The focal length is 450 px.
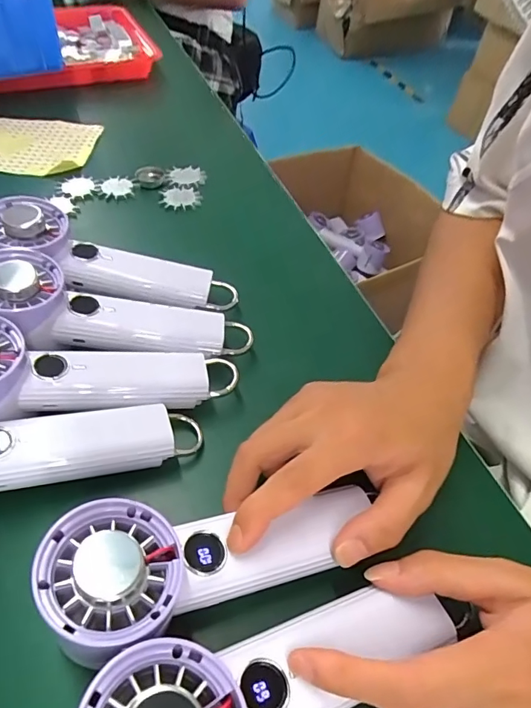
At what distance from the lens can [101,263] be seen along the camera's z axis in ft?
1.146

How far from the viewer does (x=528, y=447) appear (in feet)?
1.175

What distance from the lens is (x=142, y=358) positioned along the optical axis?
0.993 feet

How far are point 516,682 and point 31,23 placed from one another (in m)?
0.735

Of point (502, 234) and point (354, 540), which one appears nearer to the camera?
point (354, 540)

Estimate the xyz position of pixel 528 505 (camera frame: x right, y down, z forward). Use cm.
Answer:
(19.4, 11.6, 34.6)

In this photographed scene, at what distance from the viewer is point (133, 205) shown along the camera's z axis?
47.9 centimetres

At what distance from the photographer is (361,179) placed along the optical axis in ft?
4.267

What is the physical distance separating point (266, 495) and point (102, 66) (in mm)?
634

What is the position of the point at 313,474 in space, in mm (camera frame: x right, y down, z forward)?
(23, 61, 222)

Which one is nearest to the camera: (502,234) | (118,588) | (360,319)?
(118,588)

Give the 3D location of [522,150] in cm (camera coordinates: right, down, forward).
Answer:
(14.6, -11.3, 30.0)

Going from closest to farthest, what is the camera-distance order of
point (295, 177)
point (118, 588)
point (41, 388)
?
point (118, 588) < point (41, 388) < point (295, 177)

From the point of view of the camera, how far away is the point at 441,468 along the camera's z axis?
25.4 centimetres

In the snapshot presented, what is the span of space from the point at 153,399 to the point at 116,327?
0.205 ft

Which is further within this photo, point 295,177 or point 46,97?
point 295,177

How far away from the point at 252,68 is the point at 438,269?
95.8 cm

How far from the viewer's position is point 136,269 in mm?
359

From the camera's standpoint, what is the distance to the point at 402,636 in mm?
204

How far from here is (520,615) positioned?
0.190 m

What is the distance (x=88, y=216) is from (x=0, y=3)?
0.878 feet

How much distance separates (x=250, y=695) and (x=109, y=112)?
68.3cm

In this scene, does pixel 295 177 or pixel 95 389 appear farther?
pixel 295 177
